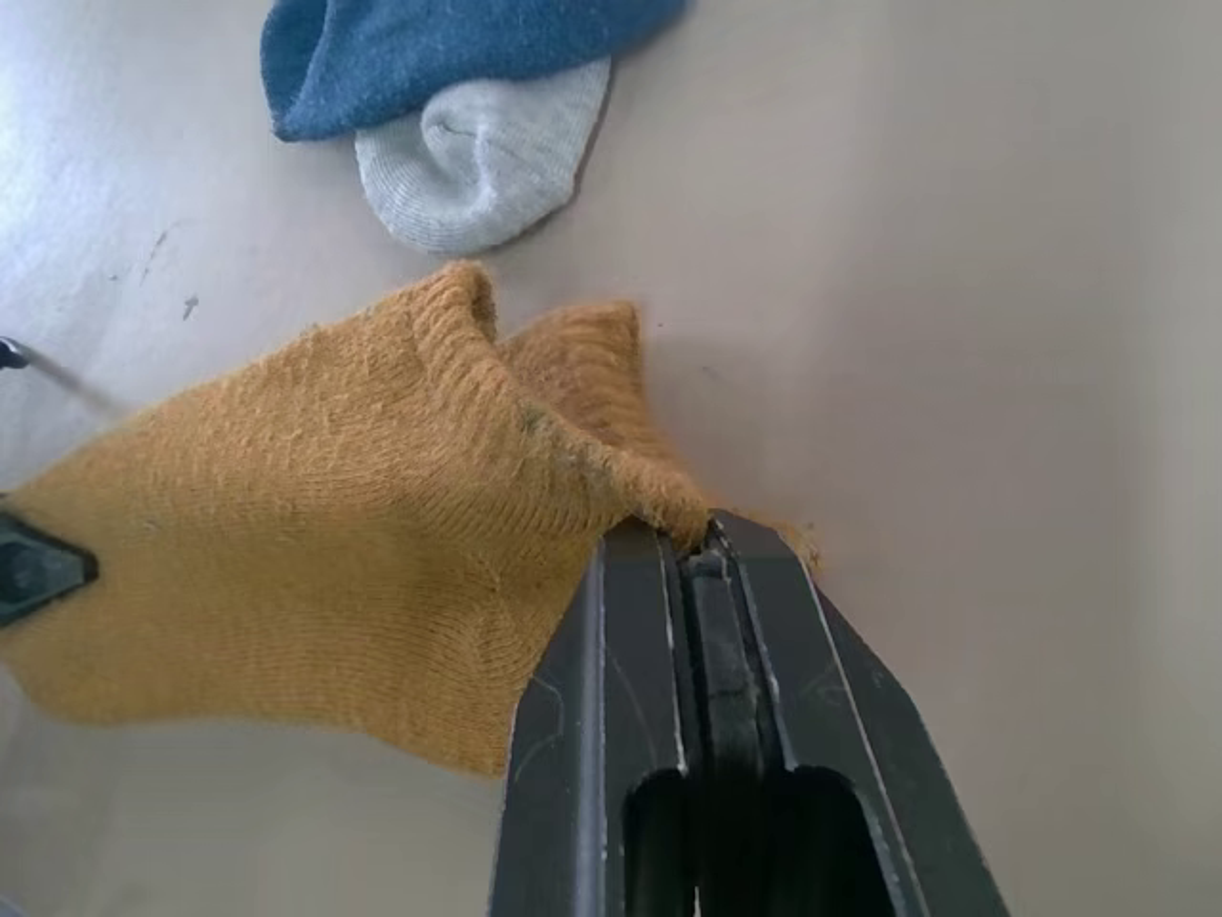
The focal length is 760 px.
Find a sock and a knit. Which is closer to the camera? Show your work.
Sock: at (464, 172), depth ≈ 19.5 cm
Knit: at (350, 65), depth ≈ 21.6 cm
Depths: 19.5 < 21.6
Closer to the camera: sock
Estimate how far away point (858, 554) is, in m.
0.133
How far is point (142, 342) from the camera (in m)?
0.257
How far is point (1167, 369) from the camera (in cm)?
12.0
